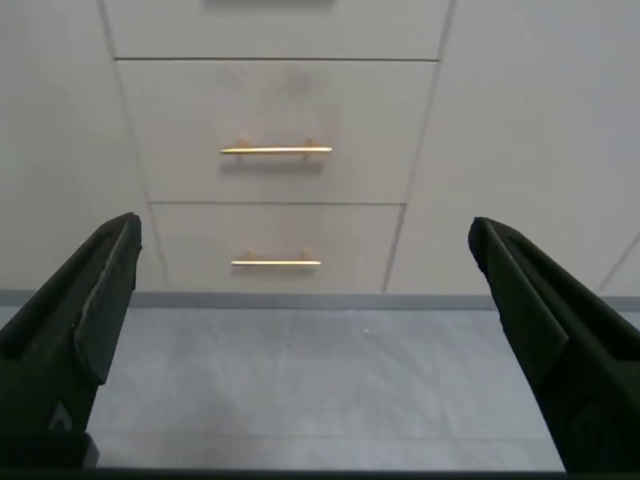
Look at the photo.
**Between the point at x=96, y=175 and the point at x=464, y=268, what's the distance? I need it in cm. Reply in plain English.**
Taking depth into account, the point at x=96, y=175 and the point at x=464, y=268 are 68.9 centimetres apart.

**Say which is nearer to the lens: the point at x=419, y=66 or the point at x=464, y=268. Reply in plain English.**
Of the two, the point at x=419, y=66 and the point at x=464, y=268, the one nearest the camera is the point at x=419, y=66.

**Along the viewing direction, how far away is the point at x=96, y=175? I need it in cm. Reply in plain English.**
Seen from the camera, the point at x=96, y=175 lies at a depth of 65.8 centimetres.

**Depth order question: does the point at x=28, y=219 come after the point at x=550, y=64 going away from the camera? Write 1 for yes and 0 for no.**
1

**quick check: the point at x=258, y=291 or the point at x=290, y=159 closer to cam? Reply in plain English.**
Of the two, the point at x=258, y=291 and the point at x=290, y=159, the one nearest the camera is the point at x=290, y=159.

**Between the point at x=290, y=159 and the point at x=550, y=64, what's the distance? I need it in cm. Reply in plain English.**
The direct distance between the point at x=290, y=159 and the point at x=550, y=64 works out to 36.9 centimetres.

